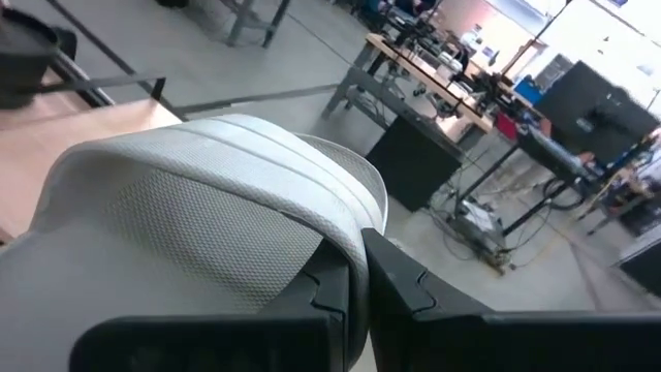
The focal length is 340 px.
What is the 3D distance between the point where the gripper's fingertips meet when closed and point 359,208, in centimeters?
1.1

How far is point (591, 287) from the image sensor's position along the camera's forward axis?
137.58 inches

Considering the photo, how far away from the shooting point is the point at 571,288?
3283mm

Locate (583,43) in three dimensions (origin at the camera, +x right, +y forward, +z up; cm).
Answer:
(285.6, 374.6, 156.5)

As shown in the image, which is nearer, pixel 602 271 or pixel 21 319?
pixel 21 319

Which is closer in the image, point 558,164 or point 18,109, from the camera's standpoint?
point 18,109

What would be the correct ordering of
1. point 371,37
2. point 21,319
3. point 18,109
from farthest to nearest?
point 371,37, point 18,109, point 21,319

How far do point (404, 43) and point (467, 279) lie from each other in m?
2.017

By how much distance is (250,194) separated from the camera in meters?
0.089

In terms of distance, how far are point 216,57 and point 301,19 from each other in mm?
2361

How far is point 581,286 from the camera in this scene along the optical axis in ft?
11.305

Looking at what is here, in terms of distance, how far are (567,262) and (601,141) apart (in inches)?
75.94

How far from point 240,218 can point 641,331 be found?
126 millimetres

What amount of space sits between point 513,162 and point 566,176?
42.3 centimetres

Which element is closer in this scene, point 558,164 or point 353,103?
point 558,164

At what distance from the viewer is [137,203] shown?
131 mm

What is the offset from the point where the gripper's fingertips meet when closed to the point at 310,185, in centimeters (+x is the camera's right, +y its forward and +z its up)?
(-1.6, -0.8, 1.8)

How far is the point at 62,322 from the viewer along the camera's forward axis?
120mm

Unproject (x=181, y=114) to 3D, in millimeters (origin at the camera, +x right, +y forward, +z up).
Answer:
(-927, 2110, 435)

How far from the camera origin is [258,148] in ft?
0.361

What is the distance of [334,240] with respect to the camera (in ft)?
0.289

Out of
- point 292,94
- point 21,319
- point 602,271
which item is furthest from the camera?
point 602,271

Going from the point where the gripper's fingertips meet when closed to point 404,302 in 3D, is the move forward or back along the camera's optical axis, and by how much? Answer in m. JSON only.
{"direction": "back", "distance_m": 0.048}

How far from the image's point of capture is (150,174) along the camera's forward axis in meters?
0.133

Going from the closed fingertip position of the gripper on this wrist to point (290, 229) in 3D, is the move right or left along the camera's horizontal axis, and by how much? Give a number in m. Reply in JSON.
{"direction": "left", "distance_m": 0.027}

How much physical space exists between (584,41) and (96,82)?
4.761m

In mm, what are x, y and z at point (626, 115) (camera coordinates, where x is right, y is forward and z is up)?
(2067, 2316, 473)
